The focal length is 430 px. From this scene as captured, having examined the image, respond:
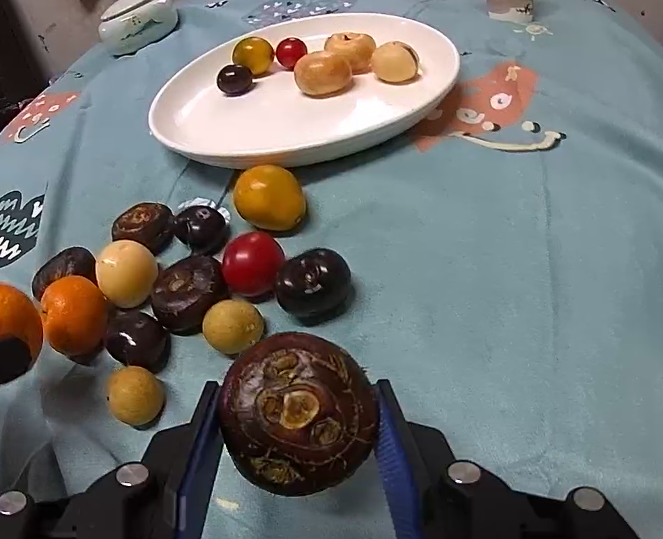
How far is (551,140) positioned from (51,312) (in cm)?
31.7

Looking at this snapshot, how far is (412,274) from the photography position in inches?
8.15

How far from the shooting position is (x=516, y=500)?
0.066 meters

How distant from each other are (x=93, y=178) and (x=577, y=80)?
1.373ft

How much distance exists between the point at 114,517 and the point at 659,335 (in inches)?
8.45

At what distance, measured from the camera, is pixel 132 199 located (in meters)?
0.300

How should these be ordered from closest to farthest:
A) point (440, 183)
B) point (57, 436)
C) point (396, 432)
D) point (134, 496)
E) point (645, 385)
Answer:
point (134, 496) < point (396, 432) < point (645, 385) < point (57, 436) < point (440, 183)

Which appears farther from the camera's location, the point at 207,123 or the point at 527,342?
the point at 207,123

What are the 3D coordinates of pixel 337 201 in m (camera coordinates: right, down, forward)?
(0.003, -0.039, 0.247)

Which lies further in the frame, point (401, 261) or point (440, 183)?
point (440, 183)

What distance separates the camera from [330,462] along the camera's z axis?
97 mm

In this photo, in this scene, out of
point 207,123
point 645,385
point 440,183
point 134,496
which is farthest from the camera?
point 207,123

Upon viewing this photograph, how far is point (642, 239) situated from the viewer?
0.615 feet

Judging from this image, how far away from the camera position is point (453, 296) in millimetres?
194

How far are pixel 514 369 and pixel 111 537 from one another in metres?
0.158

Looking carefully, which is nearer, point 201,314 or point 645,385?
point 645,385

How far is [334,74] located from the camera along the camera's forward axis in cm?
31.1

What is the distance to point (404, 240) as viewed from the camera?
0.724 feet

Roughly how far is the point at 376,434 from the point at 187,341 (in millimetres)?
132

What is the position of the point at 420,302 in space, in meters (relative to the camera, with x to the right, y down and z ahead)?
(0.042, 0.015, 0.196)

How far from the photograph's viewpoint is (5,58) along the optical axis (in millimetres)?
1154

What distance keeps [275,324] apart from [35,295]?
169 millimetres

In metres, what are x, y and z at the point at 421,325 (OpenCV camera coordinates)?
(0.040, 0.025, 0.188)
